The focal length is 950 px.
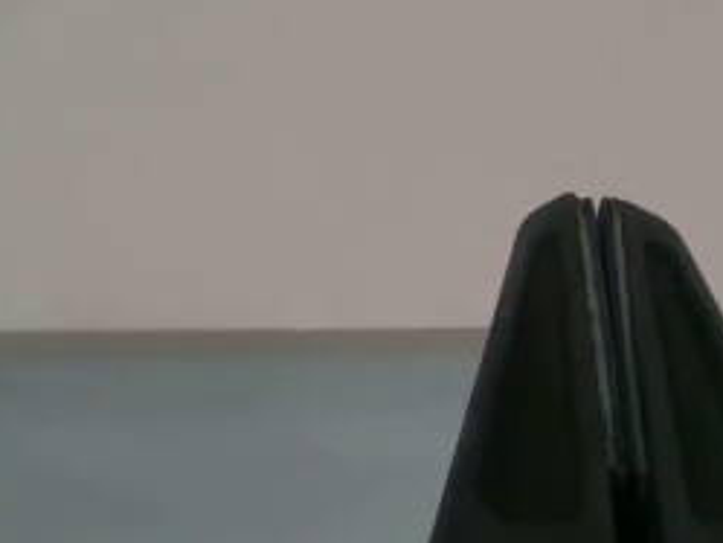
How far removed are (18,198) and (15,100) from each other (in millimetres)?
65

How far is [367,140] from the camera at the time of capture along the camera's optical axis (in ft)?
1.402

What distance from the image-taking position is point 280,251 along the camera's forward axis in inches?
15.54

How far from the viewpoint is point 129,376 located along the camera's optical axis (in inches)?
16.11

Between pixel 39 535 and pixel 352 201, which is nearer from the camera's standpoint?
pixel 352 201

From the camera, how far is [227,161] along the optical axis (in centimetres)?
42.9

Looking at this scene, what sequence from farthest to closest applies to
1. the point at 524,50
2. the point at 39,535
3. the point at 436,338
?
the point at 39,535 → the point at 524,50 → the point at 436,338

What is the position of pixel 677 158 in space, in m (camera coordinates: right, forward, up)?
(0.137, 0.398, 0.049)

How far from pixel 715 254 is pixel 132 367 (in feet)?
0.779

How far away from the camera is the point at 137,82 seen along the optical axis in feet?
1.537

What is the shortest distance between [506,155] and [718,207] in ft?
0.308

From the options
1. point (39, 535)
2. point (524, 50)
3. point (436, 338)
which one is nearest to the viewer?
point (436, 338)

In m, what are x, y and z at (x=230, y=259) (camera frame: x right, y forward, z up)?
(-0.050, 0.396, 0.005)

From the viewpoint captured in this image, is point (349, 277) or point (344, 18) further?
point (344, 18)

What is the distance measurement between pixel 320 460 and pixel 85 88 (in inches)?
8.16

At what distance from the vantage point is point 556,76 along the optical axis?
43.9 centimetres

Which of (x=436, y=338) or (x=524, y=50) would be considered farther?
(x=524, y=50)

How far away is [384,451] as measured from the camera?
1.516 feet

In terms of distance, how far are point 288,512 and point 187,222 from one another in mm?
196

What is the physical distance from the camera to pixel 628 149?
404 millimetres

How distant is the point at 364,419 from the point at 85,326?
0.411 ft

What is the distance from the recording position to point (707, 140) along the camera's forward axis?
402 mm

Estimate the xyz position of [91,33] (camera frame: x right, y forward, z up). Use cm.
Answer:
(-13.0, 49.7, 11.8)
